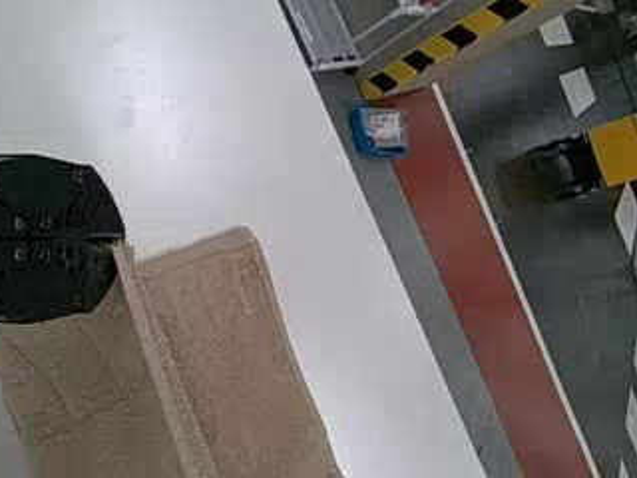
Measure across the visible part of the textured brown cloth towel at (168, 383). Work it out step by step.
Real size ≈ 19.6 cm
Endpoints: (23, 436), (287, 341)
Size in pixels = √((287 − 23)² + (436 − 341)²) = 281 px
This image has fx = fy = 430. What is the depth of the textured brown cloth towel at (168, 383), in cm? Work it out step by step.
Depth = focal length × real size ÷ size in pixels = 430 × 19.6 ÷ 281 = 30.0 cm
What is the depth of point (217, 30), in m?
0.40
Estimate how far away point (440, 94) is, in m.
2.78
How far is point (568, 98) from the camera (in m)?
5.24
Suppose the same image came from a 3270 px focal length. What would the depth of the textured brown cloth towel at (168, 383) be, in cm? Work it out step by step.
Depth = focal length × real size ÷ size in pixels = 3270 × 19.6 ÷ 281 = 228.1 cm
